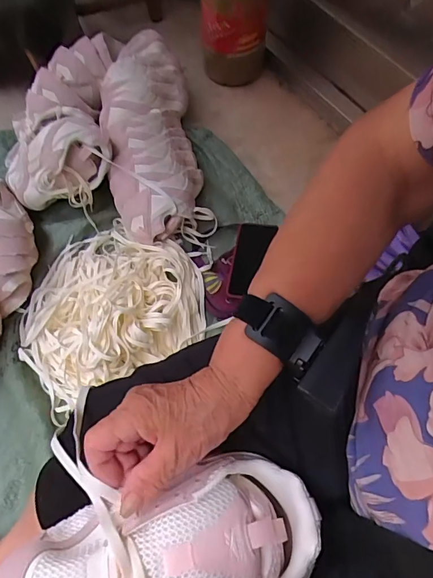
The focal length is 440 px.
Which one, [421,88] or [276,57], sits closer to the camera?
[421,88]

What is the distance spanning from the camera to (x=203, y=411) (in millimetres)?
292

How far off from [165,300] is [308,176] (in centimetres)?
47.0

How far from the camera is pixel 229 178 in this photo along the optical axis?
0.96 metres

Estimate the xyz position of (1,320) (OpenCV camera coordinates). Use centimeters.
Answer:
(-37.5, 5.6, 76.6)

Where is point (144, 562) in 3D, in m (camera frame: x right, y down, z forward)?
(-0.047, 0.179, 0.287)

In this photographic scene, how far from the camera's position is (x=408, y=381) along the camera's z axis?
0.29 meters

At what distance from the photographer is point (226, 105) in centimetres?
112.4

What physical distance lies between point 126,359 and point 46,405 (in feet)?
0.47

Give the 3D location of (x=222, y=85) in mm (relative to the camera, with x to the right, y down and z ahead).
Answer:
(16, -538, 1155)

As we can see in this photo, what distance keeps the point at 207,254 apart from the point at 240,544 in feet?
2.06

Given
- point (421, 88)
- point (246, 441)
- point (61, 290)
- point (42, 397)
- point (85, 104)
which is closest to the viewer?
point (421, 88)

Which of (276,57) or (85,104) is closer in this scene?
(85,104)

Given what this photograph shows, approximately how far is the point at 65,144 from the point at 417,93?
632 millimetres

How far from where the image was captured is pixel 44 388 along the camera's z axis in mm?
729

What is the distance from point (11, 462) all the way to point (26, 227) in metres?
0.40

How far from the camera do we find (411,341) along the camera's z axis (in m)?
0.30

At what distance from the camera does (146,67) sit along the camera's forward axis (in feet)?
3.16

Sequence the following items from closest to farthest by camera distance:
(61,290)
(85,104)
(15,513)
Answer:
(15,513) → (61,290) → (85,104)

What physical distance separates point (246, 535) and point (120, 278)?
0.54m

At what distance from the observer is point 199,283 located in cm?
80.7

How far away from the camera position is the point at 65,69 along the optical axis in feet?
3.03
